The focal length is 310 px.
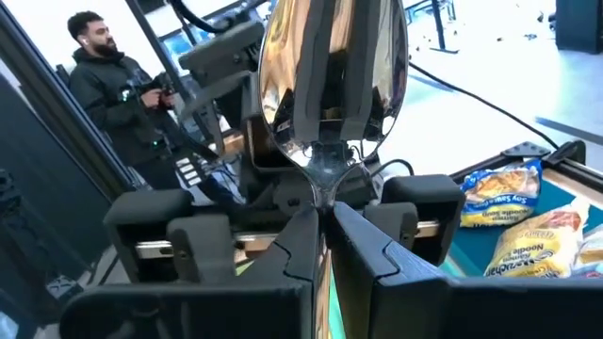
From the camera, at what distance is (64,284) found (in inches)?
24.50

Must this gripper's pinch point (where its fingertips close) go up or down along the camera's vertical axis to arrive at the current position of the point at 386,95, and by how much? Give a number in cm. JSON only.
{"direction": "up", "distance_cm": 4.2}

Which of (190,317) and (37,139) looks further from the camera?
(37,139)

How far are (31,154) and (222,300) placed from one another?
10.731ft

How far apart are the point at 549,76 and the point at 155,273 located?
3444 millimetres

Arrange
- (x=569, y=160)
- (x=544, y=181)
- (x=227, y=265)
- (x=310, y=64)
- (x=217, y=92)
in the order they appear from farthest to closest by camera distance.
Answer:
(x=569, y=160), (x=544, y=181), (x=217, y=92), (x=227, y=265), (x=310, y=64)

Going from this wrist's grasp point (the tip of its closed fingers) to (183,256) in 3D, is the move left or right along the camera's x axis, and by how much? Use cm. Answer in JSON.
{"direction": "left", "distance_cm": 6.6}

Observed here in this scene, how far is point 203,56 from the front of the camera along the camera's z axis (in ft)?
0.636

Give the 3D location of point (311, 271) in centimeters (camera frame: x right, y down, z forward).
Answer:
(0.3, 2.1, 6.3)

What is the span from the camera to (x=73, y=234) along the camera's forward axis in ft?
8.719

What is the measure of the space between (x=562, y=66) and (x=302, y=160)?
3.588 m

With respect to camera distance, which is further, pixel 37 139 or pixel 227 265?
pixel 37 139

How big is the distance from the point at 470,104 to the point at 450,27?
2.052 meters

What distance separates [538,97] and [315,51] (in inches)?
120.81

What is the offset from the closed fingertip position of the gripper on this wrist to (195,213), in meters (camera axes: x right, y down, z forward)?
(-0.065, 0.006, 0.054)

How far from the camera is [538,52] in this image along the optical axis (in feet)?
10.250

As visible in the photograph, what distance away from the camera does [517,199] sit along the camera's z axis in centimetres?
48.0

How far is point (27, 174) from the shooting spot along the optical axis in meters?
2.417

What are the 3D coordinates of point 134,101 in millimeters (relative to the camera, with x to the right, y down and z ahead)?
(-850, -345, 1580)

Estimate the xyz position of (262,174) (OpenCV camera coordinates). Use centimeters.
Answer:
(-2.3, 0.4, 19.5)

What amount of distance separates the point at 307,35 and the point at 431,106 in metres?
3.201

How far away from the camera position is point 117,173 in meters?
0.490

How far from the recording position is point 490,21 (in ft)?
12.285

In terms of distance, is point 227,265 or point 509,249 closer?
point 227,265

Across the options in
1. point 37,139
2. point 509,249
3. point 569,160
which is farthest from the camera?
point 37,139

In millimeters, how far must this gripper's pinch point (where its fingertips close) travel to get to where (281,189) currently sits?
71

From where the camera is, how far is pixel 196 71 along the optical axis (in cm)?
20.0
